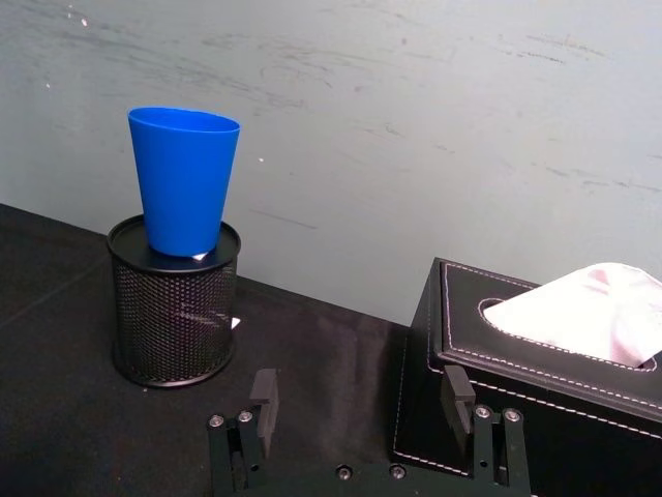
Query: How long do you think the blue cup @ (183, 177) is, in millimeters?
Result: 94 millimeters
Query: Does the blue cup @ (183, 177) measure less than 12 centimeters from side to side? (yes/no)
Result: Yes
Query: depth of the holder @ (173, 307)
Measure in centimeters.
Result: 25.0 centimeters
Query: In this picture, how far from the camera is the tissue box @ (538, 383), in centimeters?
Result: 21.6 centimeters
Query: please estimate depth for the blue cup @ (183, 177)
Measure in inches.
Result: 9.0 inches
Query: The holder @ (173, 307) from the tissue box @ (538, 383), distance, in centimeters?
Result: 21.4 centimeters
